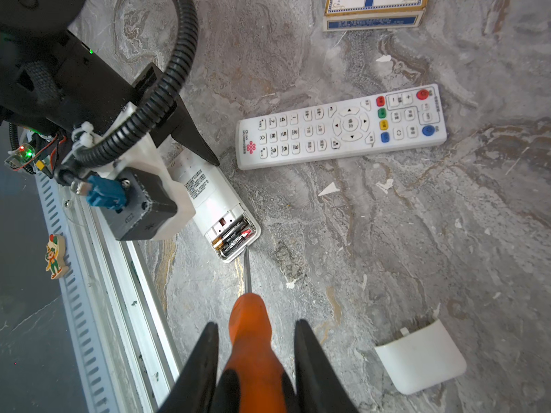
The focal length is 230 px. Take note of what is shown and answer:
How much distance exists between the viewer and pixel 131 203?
4.72 inches

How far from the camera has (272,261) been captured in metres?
0.233

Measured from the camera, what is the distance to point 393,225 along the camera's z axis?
215 mm

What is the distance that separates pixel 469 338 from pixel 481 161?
5.19 inches

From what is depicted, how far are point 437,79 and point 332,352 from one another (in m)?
0.249

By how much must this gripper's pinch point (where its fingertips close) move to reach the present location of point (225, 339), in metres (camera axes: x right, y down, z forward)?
(-0.041, 0.078, 0.139)

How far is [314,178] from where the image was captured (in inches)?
9.26

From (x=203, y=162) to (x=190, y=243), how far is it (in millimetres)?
87

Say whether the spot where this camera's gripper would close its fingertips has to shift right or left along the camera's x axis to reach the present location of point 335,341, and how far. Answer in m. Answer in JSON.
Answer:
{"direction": "right", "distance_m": 0.063}

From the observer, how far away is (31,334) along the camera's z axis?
0.287 meters

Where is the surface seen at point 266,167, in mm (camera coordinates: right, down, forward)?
(-12, -39, 248)

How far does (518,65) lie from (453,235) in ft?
0.472

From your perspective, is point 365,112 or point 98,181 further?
point 365,112

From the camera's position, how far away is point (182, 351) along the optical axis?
0.241 meters

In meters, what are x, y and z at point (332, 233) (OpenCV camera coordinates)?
(0.052, 0.024, 0.225)

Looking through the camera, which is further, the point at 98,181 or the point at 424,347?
the point at 424,347

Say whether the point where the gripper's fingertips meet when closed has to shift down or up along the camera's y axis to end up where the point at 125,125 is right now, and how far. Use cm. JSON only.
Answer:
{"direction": "up", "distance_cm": 8.4}

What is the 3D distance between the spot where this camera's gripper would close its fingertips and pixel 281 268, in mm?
137

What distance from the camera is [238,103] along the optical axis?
0.266 m

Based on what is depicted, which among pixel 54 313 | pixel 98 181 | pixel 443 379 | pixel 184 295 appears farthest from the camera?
pixel 54 313

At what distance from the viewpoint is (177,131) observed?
18.4 centimetres

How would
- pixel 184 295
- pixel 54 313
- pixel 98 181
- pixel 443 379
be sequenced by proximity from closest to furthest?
1. pixel 98 181
2. pixel 443 379
3. pixel 184 295
4. pixel 54 313

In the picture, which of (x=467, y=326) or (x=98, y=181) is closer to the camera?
(x=98, y=181)

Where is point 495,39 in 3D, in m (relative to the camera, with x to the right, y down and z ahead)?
(0.188, -0.135, 0.218)

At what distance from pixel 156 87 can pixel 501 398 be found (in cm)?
29.3

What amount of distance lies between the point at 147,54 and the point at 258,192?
0.848 ft

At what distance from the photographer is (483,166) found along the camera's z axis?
0.678 ft
